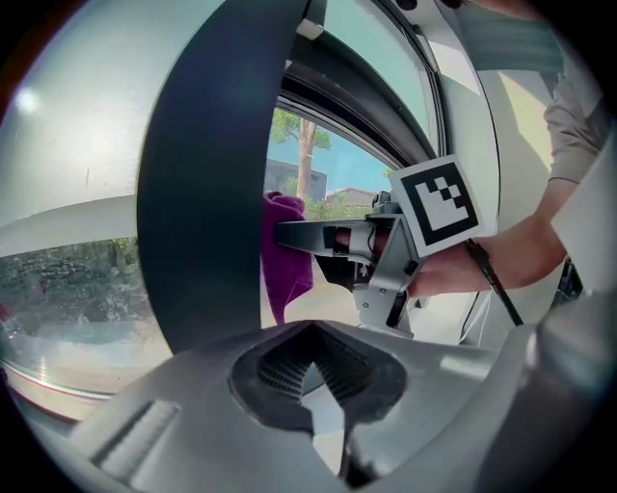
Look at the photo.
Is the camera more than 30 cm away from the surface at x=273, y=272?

No

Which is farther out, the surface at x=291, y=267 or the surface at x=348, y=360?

surface at x=291, y=267

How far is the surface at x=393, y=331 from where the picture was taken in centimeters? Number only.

12.0

